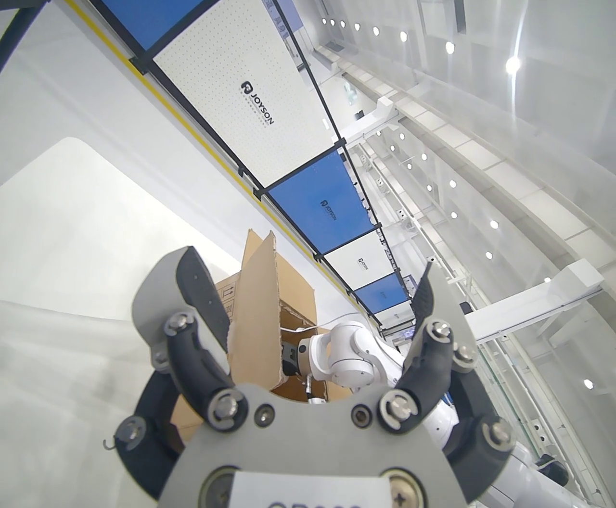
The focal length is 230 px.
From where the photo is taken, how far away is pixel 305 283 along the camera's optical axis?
0.677m

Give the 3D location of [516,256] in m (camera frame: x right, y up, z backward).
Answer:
(5.783, -0.068, -6.305)

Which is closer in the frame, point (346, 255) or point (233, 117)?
point (233, 117)

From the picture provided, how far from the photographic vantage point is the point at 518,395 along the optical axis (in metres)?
6.387

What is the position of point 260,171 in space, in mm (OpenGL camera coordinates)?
(-584, 923, -2522)

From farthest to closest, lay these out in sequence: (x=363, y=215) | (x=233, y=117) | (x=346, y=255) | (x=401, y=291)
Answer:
(x=401, y=291) → (x=346, y=255) → (x=363, y=215) → (x=233, y=117)

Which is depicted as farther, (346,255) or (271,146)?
(346,255)

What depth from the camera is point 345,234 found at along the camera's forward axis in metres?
3.467

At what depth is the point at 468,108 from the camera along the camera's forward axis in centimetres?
586.9

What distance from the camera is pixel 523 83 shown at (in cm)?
432.3

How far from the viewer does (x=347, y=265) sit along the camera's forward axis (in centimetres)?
401.3

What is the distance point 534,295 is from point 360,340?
7.759 metres

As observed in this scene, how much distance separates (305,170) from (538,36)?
5206 millimetres

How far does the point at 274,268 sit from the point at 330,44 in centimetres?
1018.6

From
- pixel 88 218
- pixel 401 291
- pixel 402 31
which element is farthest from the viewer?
pixel 402 31

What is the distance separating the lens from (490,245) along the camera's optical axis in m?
7.143

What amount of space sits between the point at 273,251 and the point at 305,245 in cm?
313.0

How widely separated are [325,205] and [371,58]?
758.2 centimetres

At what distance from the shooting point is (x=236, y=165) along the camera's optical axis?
8.241 feet

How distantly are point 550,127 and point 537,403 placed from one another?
7464mm

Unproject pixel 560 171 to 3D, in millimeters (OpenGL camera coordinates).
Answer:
(5528, 1858, -4676)

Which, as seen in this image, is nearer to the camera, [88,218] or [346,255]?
[88,218]

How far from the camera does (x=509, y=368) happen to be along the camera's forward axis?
263.81 inches
